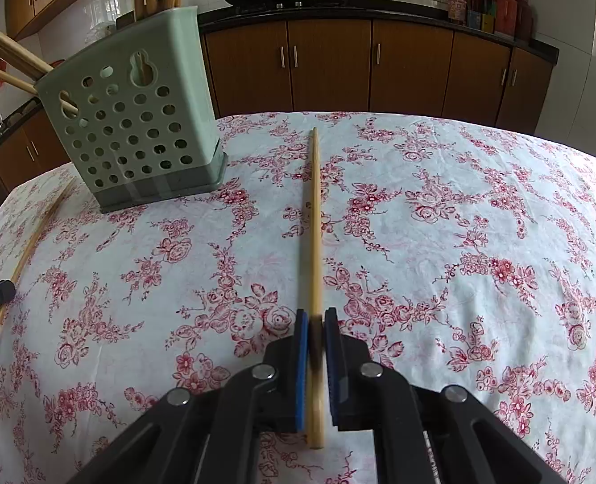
- closest between the surface at (399, 310) and the surface at (214, 276): The surface at (399, 310).
- farther from camera (the surface at (131, 362) vs the surface at (540, 233)): The surface at (540, 233).
- depth at the surface at (201, 32): 91 cm.
- camera-to-surface at (227, 316) distance: 13 cm.
- the surface at (399, 310) ↔ the surface at (227, 316) distance: 9 cm.
- distance from camera to the surface at (231, 350): 12 cm.
- 3D distance between the surface at (214, 276) and the surface at (540, 233): 24 cm.
